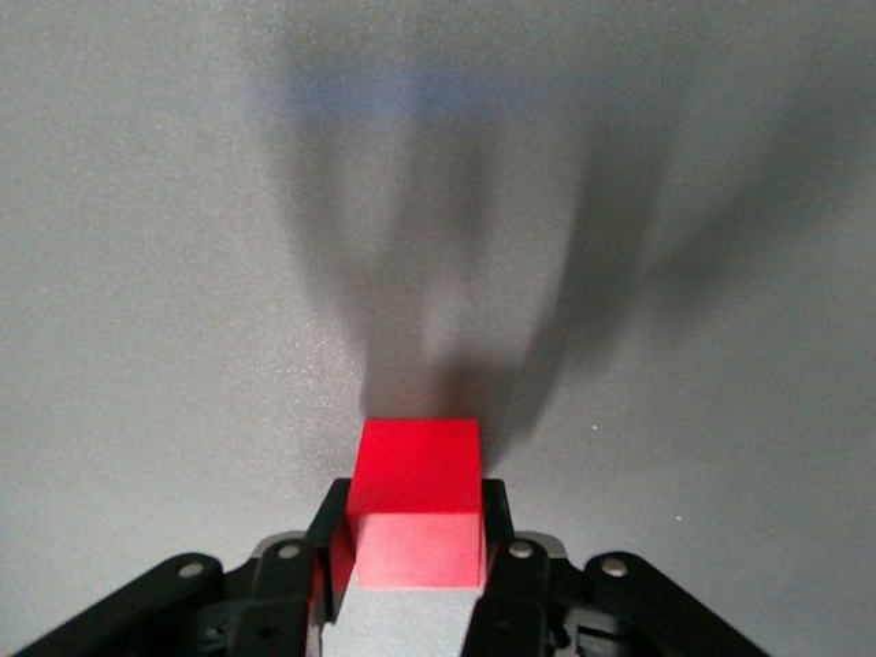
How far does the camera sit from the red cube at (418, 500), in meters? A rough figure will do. I'd estimate 0.14 m.
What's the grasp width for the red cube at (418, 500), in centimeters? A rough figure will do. That'd be about 4 cm.
